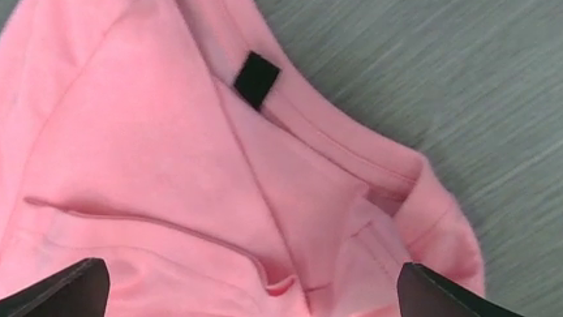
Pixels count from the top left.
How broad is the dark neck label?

1.6 cm

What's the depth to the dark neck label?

21.8 cm

